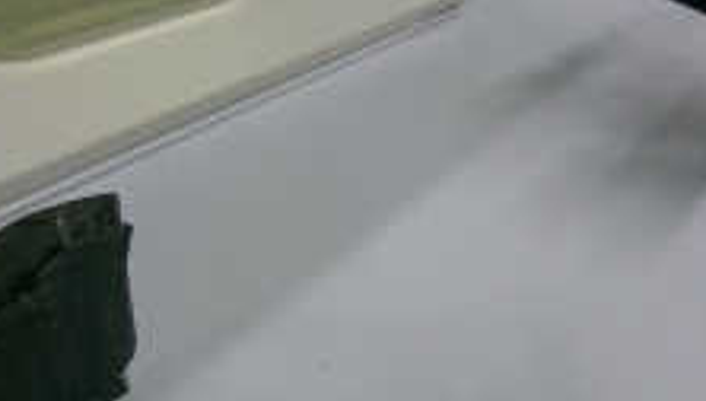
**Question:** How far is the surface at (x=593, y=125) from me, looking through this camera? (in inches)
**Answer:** Maybe 13.6 in.

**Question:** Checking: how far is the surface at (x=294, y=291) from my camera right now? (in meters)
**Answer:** Roughly 0.226 m.

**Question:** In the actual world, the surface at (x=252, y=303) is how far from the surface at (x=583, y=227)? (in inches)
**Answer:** That's roughly 5.6 in.

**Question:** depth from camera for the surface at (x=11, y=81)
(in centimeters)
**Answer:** Somewhere near 26.2 cm.

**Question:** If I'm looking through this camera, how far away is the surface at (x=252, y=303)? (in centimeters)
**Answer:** Estimated at 21.9 cm.

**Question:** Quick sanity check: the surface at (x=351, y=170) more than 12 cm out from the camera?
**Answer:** yes

